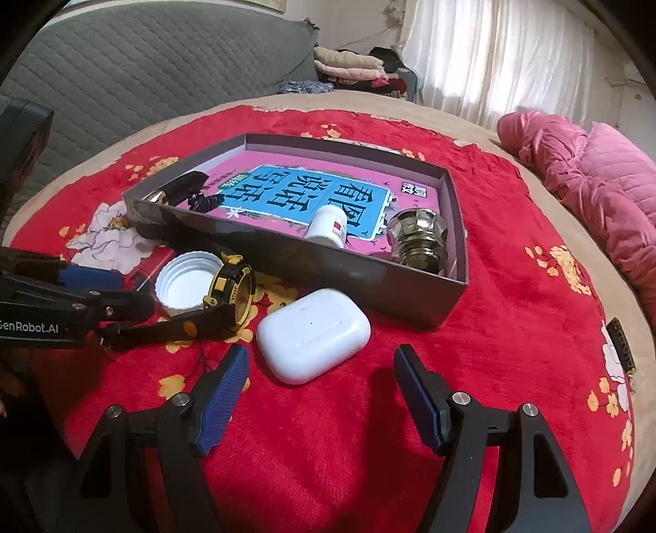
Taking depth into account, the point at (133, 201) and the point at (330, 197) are 19.2 centimetres apart.
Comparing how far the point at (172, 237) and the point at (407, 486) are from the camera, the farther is the point at (172, 237).
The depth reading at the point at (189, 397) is 7.1 centimetres.
